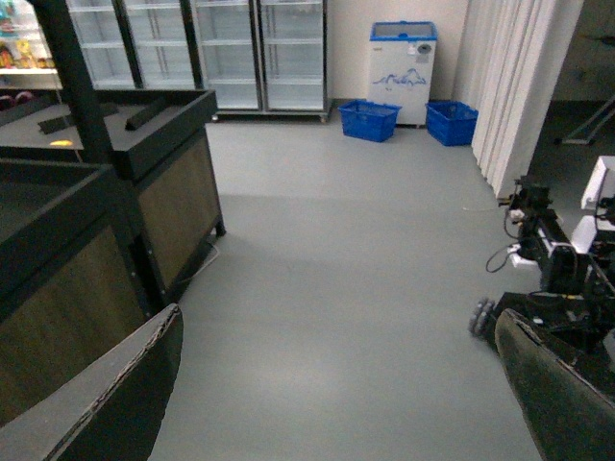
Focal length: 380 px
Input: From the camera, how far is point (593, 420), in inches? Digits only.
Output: 2.8
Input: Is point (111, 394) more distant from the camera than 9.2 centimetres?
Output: nope
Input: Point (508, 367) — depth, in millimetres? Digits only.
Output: 94
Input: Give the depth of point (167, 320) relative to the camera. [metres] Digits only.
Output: 0.090
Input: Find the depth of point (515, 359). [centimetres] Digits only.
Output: 9.1
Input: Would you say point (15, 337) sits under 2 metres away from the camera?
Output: yep
